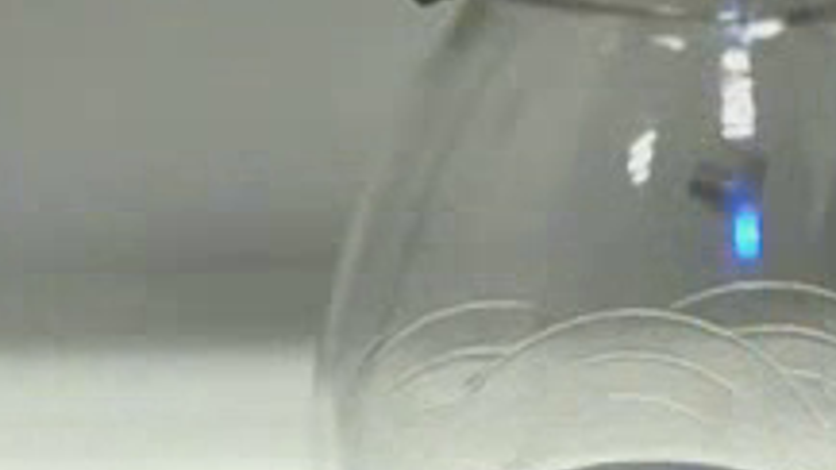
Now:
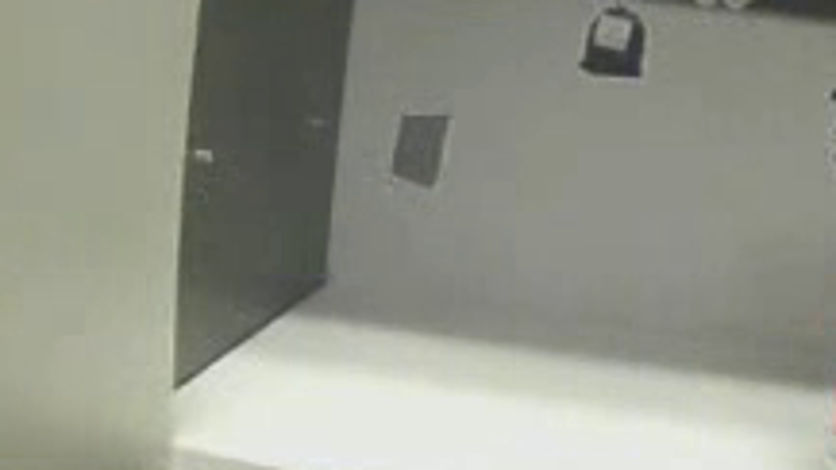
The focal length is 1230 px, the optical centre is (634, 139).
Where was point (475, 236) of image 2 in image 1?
out of view
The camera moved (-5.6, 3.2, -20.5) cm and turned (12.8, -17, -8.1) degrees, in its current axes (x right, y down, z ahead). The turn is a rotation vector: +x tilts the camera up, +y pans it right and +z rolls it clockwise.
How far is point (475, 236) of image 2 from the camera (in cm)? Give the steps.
Match in image 1: out of view, so can't triangulate
Estimated depth ≈ 69.6 cm
